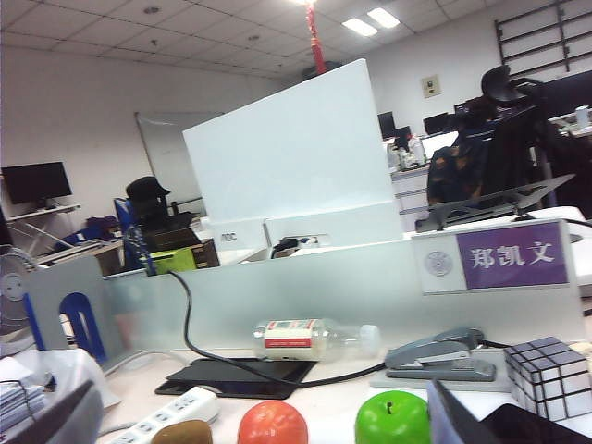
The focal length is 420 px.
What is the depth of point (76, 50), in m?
4.188
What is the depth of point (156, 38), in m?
4.385
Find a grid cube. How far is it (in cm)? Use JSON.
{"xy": [548, 372], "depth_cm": 40.9}
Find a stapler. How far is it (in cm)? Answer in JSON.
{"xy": [440, 356], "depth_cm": 53.0}
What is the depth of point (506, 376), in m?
0.501
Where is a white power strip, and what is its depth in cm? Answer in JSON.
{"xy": [196, 404], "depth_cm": 56.5}
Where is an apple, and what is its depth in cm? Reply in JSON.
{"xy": [272, 423], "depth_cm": 42.0}
